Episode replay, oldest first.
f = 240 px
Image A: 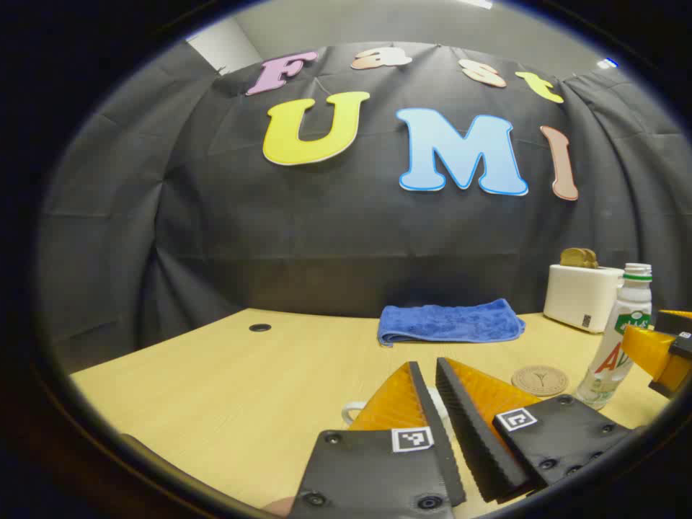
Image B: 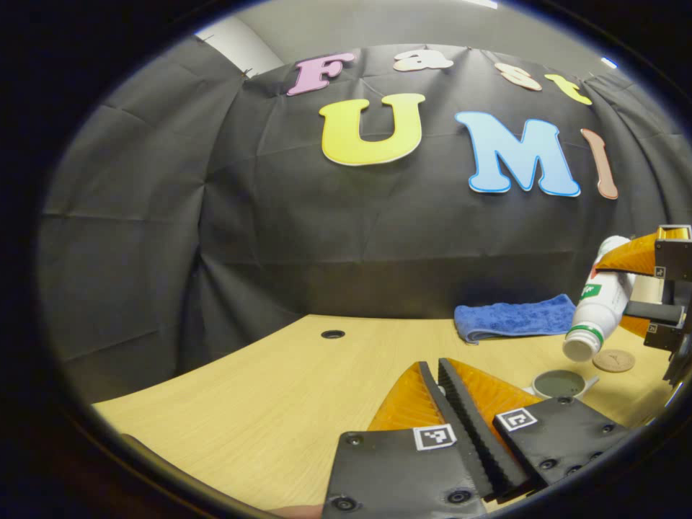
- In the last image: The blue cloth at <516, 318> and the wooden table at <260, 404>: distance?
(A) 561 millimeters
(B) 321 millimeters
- A
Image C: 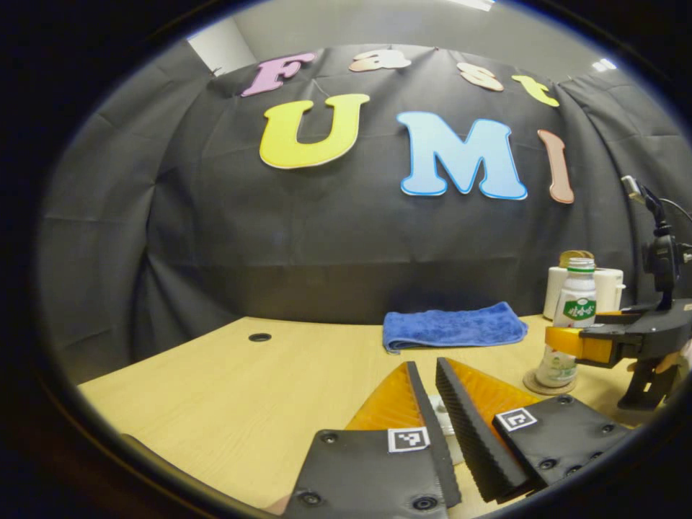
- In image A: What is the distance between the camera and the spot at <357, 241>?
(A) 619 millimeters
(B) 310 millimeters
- A
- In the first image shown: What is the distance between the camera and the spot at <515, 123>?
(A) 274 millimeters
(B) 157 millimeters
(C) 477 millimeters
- C
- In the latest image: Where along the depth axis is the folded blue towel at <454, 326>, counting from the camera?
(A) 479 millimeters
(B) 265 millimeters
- A
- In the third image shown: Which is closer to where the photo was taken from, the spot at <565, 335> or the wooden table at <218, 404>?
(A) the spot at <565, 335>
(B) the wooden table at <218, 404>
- A
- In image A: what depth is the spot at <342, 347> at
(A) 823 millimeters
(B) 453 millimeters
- B
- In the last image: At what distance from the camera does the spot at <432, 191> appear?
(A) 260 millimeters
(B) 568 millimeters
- B
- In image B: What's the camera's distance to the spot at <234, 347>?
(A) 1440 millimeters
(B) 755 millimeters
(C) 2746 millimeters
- B
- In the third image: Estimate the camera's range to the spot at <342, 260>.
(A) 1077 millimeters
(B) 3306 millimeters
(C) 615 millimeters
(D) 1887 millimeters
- C
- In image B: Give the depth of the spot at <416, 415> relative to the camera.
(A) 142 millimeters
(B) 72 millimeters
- B
